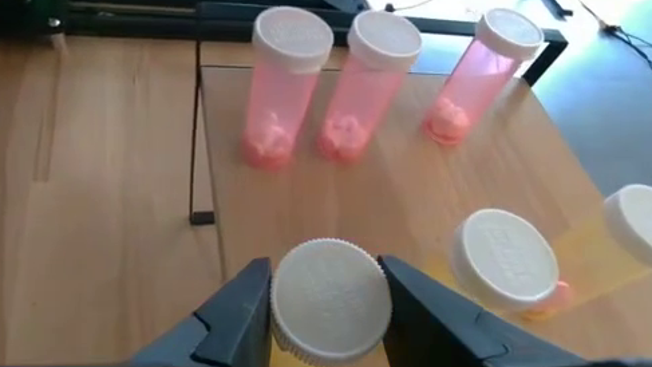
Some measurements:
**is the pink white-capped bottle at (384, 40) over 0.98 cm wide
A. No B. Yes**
B.

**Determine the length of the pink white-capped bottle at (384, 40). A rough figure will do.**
7 cm.

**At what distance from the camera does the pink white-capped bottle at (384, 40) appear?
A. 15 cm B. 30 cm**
A.

